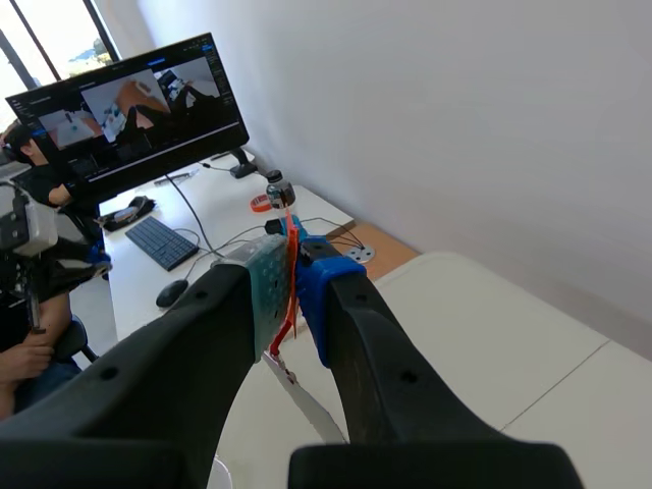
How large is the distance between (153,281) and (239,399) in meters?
0.773

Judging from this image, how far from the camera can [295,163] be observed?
4.638ft

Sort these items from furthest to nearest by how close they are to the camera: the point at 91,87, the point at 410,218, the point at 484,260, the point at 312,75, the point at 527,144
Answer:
the point at 91,87
the point at 312,75
the point at 410,218
the point at 484,260
the point at 527,144

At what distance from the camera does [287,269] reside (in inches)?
4.93

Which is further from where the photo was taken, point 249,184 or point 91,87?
point 249,184

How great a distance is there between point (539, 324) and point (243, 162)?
1.387 m

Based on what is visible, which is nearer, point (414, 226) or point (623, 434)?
point (623, 434)

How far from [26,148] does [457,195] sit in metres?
2.600

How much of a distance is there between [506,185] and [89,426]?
2.249ft

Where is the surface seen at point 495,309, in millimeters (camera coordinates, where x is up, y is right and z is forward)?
(-87, 212, 514)

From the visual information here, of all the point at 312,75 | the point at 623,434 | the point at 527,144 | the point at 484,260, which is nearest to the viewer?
the point at 623,434

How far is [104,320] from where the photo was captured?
2.220m

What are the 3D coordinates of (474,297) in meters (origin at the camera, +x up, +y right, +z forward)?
(-0.075, 0.191, 0.536)

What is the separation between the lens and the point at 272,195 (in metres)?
1.019

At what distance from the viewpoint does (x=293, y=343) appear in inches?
21.33

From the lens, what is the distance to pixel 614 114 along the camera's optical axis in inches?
18.05

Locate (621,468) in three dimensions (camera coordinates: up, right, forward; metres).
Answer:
(-0.197, 0.253, 0.344)

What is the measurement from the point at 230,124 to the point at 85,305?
1727mm

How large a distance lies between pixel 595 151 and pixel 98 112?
127.6cm

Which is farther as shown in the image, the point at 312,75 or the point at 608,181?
the point at 312,75

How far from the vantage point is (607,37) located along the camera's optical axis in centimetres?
43.0

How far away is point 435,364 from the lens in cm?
47.0

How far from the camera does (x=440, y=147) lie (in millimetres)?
740
